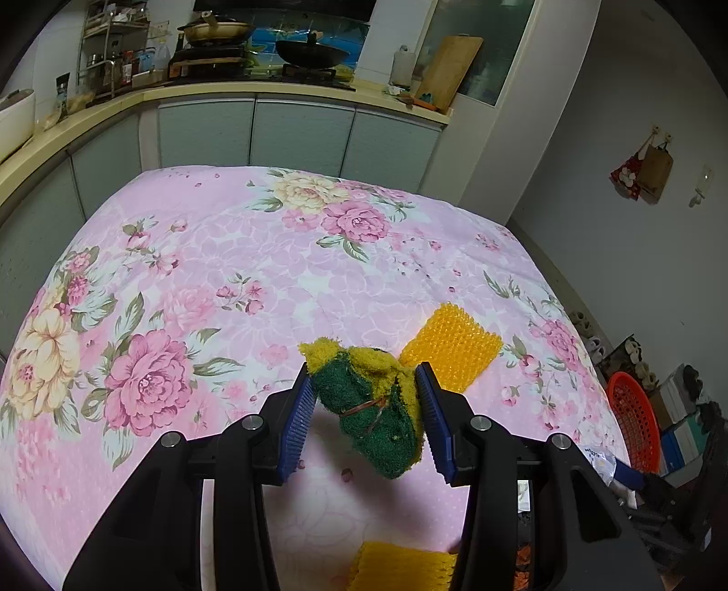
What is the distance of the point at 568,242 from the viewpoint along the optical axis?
1740mm

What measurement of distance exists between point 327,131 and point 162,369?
99.9 centimetres

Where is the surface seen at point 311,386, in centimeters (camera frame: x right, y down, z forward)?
(-2.1, 3.4, 10.9)

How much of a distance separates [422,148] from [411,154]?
5.9 cm

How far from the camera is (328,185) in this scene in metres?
0.362

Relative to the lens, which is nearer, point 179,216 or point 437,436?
point 437,436

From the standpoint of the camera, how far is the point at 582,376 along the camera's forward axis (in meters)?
0.246

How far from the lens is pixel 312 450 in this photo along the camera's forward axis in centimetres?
15.3

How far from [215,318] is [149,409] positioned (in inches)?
3.45

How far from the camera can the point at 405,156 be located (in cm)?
105.2

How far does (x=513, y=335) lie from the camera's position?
266mm

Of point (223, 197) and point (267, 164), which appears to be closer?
point (223, 197)

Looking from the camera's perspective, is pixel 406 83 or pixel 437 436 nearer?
pixel 437 436

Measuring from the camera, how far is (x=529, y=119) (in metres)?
0.722

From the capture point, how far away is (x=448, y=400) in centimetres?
8.8

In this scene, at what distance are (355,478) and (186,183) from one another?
1.196ft

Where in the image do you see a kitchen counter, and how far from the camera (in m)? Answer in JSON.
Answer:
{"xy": [228, 91], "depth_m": 0.659}

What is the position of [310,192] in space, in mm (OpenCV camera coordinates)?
(-67, -139, 336)

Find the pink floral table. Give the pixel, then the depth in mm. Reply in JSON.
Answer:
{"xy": [205, 255], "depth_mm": 229}
